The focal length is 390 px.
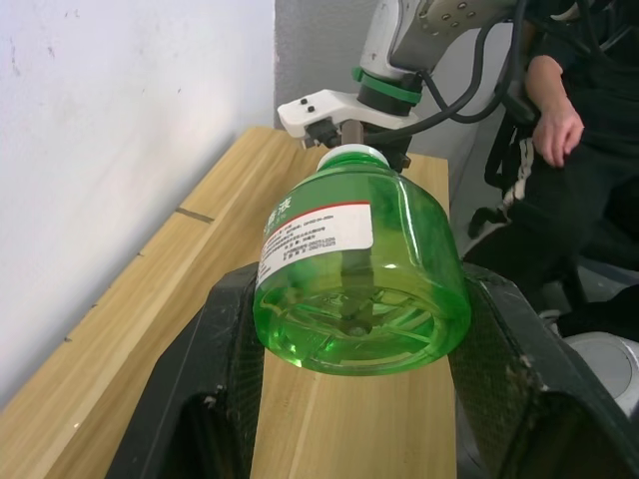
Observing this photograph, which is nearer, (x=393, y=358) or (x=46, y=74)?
(x=393, y=358)

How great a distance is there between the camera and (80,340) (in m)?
0.296

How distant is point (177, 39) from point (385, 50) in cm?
22.0

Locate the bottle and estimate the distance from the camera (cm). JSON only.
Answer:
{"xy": [360, 268], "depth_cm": 6.4}

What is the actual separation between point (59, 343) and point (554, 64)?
3.394 feet

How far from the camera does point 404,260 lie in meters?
0.066

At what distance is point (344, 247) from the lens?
2.61 inches

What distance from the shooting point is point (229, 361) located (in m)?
0.061

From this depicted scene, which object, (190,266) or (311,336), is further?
(190,266)

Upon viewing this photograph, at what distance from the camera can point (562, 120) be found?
0.832m

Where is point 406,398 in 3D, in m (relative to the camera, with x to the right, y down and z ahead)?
(0.063, 0.115, 0.278)

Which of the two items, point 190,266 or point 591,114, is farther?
point 591,114

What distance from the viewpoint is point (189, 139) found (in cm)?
43.6

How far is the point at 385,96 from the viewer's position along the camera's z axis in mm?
300

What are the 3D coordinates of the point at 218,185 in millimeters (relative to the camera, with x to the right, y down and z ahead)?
(-118, -62, 467)

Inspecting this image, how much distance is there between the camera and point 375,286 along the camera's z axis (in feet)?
0.218

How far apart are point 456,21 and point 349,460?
0.298 metres

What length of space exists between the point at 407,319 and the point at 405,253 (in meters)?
0.015
